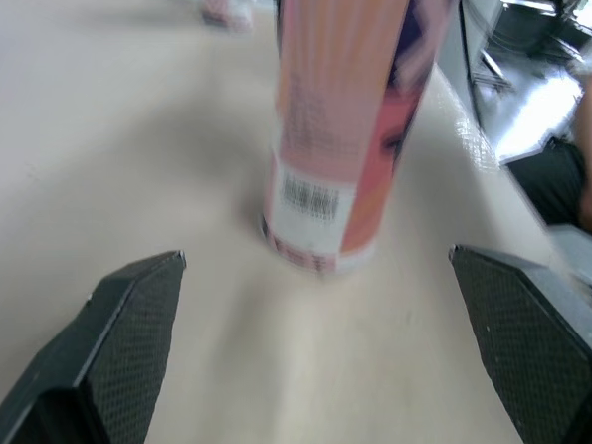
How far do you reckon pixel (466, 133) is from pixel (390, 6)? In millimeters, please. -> 251 mm
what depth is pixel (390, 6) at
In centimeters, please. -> 11.7 cm
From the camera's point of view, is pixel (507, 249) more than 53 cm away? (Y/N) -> N
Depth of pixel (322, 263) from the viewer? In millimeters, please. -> 188 mm
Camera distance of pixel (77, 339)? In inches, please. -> 2.4 in
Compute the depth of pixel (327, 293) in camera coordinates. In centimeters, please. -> 17.9 cm
